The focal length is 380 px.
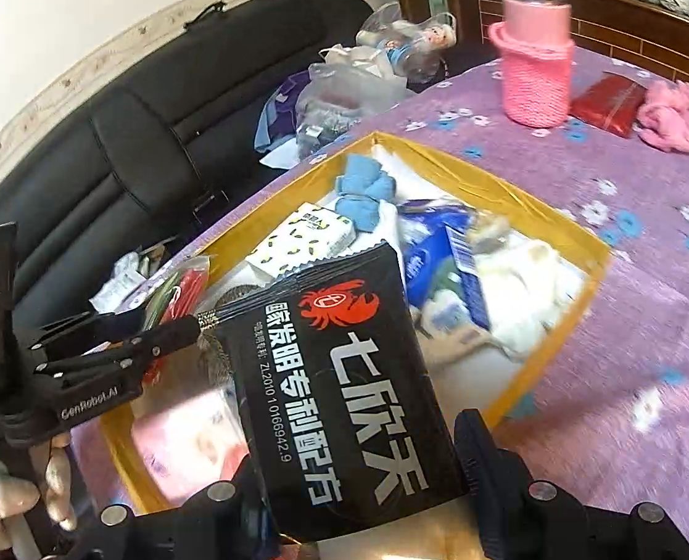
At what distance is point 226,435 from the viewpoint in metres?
0.18

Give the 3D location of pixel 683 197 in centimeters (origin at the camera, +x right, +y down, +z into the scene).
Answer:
(31.1, -9.0, 24.5)

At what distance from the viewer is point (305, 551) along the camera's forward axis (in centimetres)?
7.2

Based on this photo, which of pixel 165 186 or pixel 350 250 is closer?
pixel 350 250

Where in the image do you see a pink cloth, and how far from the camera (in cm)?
(672, 116), 28.1 cm

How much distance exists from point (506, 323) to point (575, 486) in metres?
0.10

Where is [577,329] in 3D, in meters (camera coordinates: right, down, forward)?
(0.146, 0.028, 0.206)

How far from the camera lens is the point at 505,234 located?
0.758ft

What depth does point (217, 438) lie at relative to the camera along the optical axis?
18.5cm

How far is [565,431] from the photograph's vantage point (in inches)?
6.69

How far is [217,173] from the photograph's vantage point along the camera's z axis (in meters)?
1.02

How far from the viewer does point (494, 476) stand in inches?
2.95

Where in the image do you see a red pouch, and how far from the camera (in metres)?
[610,101], 0.331 metres

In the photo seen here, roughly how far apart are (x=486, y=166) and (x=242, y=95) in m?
0.95

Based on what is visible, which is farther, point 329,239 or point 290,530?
point 329,239

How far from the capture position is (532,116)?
0.34 m

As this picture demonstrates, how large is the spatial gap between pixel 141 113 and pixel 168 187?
0.792 feet

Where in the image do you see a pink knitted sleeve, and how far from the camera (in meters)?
[536,64], 0.291 meters

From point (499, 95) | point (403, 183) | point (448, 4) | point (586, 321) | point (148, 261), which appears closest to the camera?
point (586, 321)

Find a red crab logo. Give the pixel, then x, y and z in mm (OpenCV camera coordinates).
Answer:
[339,306], at (-1, 8, 110)

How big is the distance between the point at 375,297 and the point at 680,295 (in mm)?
239
